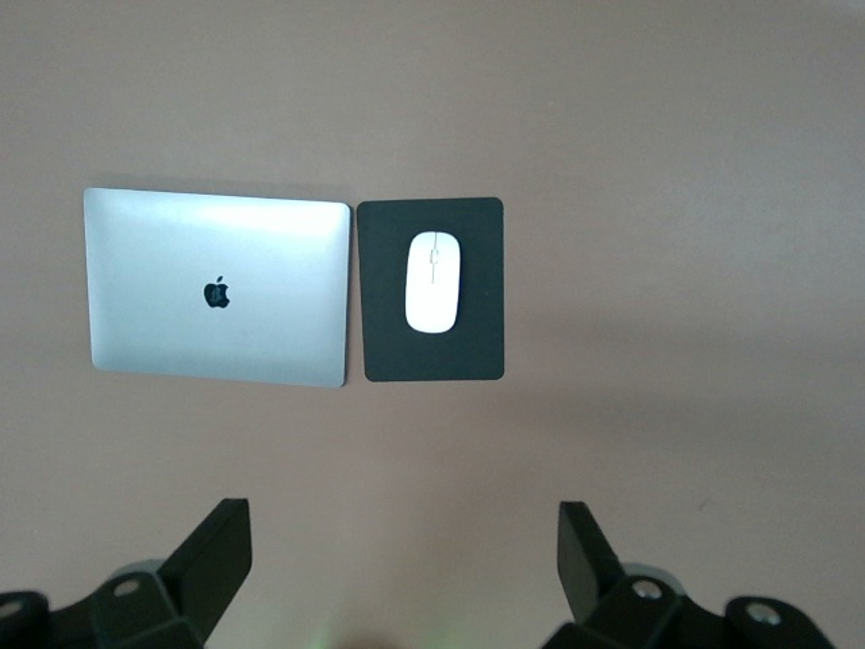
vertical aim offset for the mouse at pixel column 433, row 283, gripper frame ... 0.077 meters up
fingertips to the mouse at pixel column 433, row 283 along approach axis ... 0.428 meters
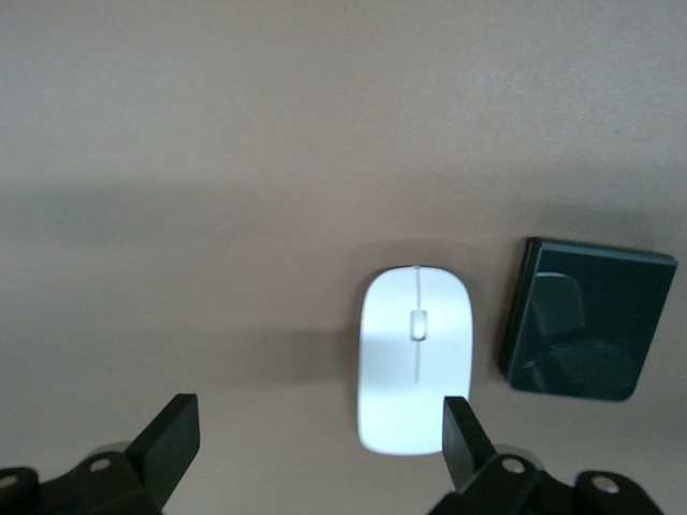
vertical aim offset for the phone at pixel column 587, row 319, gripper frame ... 0.028 meters up
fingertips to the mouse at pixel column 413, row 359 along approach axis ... 0.043 meters
